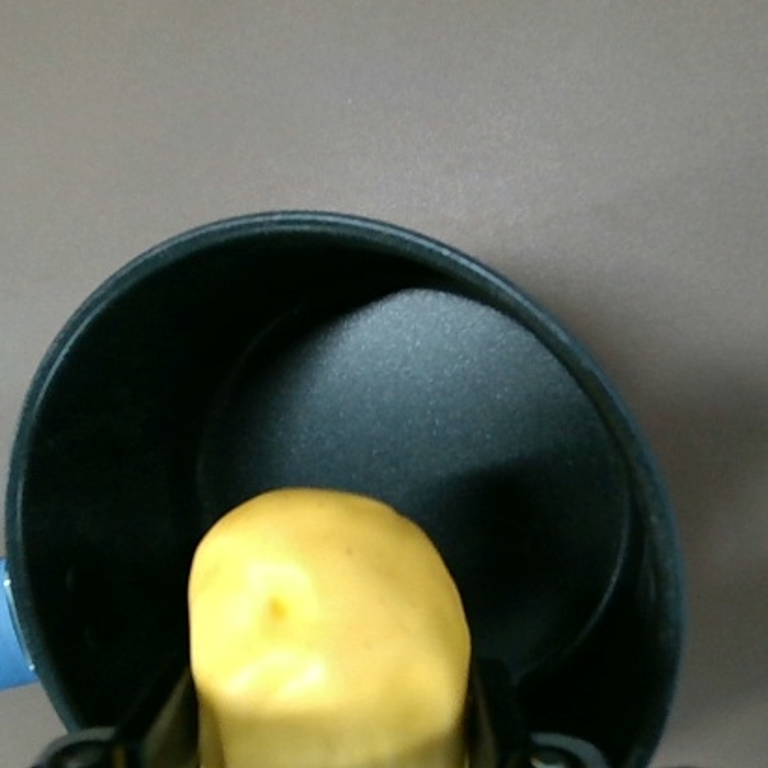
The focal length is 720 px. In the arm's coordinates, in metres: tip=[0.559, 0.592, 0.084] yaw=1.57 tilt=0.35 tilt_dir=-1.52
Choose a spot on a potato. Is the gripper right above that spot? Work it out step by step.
Potato: pixel (329, 677)
Going straight down, the gripper lands at: (339, 692)
Error right in the image ≈ 0.011 m
Error up in the image ≈ 0.019 m
Image right, in the arm's axes = (cos(yaw), sin(yaw)) = (cos(1.57), sin(1.57)) = (0.001, 1.000)
Image up, in the arm's axes = (-sin(yaw), cos(yaw)) = (-1.000, 0.001)
Move = error right × image right + error up × image up = 0.011 × (0.001, 1.000) + 0.019 × (-1.000, 0.001) = (-0.019, 0.011) m
New position = tip + move = (0.559, 0.592) + (-0.019, 0.011) = (0.540, 0.603) m
Distance to move = √((-0.019)² + 0.011²) = 0.022 m
Lined up (within 0.02 m)? 0.022 ≥ 0.02, so no
